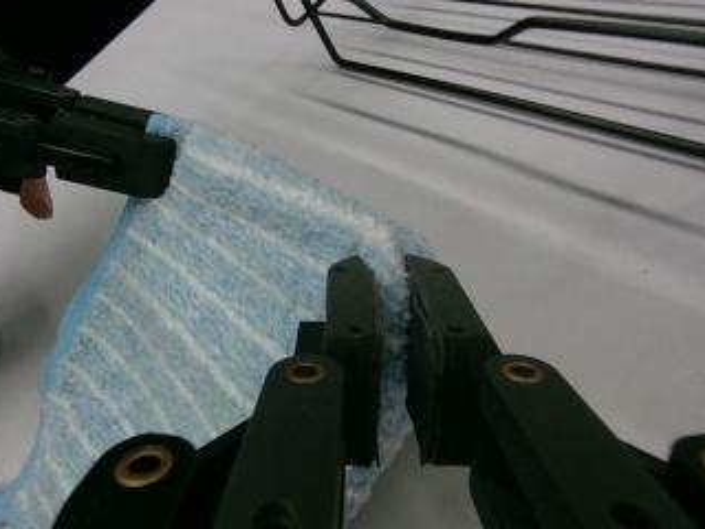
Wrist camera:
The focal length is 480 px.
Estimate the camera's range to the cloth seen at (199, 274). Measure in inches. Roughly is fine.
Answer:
6
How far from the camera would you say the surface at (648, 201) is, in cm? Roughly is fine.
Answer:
15
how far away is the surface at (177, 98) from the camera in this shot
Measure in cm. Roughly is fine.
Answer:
32
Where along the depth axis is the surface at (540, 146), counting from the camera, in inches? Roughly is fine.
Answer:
7
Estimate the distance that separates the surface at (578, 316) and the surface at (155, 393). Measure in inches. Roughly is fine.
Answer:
5
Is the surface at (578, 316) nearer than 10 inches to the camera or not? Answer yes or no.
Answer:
yes
